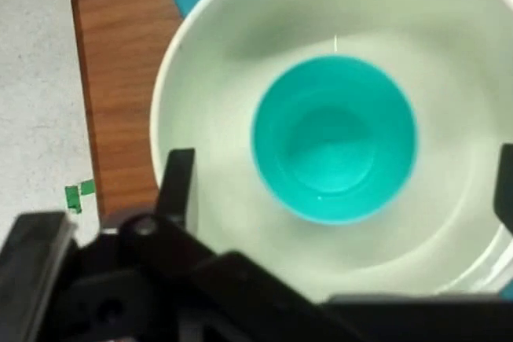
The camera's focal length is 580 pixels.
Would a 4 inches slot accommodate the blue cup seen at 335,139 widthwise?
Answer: Yes
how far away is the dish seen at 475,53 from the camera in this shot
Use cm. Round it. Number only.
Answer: 20
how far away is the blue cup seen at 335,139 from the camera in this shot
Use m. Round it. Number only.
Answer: 0.22
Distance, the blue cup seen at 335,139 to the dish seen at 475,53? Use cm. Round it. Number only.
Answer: 6
